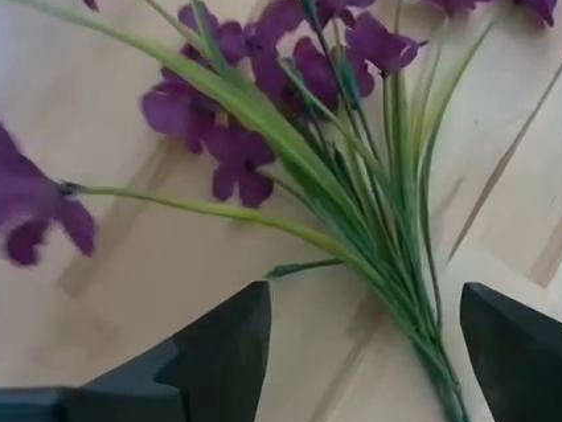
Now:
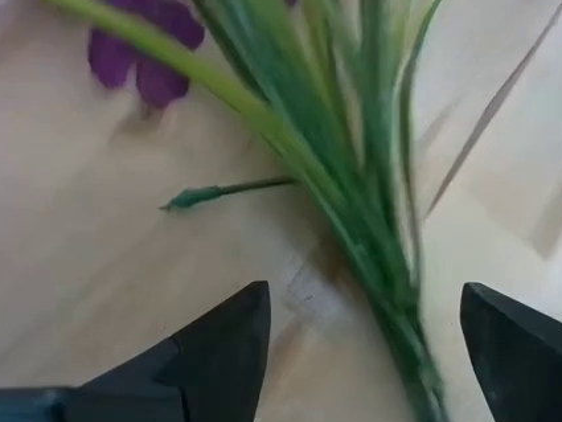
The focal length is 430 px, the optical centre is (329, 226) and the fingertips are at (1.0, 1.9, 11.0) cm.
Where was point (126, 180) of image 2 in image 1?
[236, 257]
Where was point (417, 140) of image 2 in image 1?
[433, 212]
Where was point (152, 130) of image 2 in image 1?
[251, 225]
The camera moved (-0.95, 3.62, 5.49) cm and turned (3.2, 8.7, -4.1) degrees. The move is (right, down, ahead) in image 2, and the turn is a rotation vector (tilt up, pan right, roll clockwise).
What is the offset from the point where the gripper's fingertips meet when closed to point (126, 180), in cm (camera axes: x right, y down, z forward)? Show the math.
Same point in image 1: (236, 257)
Lens distortion: small
With the camera's turn undone = (236, 257) rotated by (-3.2, -8.7, 4.1) degrees = (161, 274)
Parallax in y = 274 - 180 = 94 px
Pixels from centre = 274 - 226 = 48 px
Depth = (focal length · move down - pixels from centre · move ahead) / parallax = (430 · 3.62 - 48 · 5.49) / 94 = (1556.6 - 263.52) / 94 = 1293.08 / 94 = 13.8 cm
Right of the camera = (x - centre x) · depth / focal length = (126 - 329) · 13.8 / 430 = -6.5 cm
Down from the camera = (y - centre y) · depth / focal length = (180 - 226) · 13.8 / 430 = -1.5 cm
From the fingertips = (right, down, depth) - fingertips = (-6.5, -1.5, 13.8) - (1.0, 1.9, 11.0) = (-7.5, -3.4, 2.8) cm
Would the fingertips close on that exact spot? no
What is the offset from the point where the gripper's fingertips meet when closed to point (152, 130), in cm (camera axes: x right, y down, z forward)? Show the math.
Same point in image 1: (251, 225)
Lens distortion: small
With the camera's turn undone = (251, 225) rotated by (-3.2, -8.7, 4.1) degrees = (180, 241)
Parallax in y = 241 - 130 = 111 px
Pixels from centre = 241 - 226 = 15 px
Depth = (focal length · move down - pixels from centre · move ahead) / parallax = (430 · 3.62 - 15 · 5.49) / 111 = (1556.6 - 82.35) / 111 = 1474.25 / 111 = 13.3 cm
Right of the camera = (x - centre x) · depth / focal length = (152 - 329) · 13.3 / 430 = -5.5 cm
Down from the camera = (y - centre y) · depth / focal length = (130 - 226) · 13.3 / 430 = -3.0 cm
From the fingertips = (right, down, depth) - fingertips = (-5.5, -3.0, 13.3) - (1.0, 1.9, 11.0) = (-6.5, -4.9, 2.3) cm
Would the fingertips close on that exact spot? no
